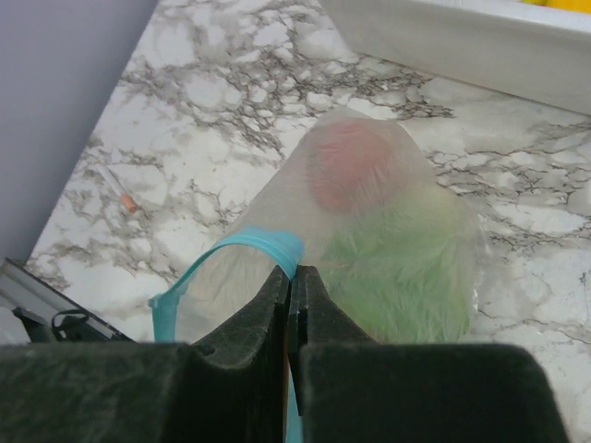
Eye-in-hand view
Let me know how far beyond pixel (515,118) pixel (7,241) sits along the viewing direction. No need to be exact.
10 inches.
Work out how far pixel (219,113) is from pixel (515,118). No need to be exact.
15 inches.
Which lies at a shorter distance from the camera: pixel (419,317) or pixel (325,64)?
Pixel (419,317).
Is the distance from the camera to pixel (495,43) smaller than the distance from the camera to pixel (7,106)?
Yes.
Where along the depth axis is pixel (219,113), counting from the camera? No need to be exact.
22 inches.
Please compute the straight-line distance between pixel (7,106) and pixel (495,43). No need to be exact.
26 inches.
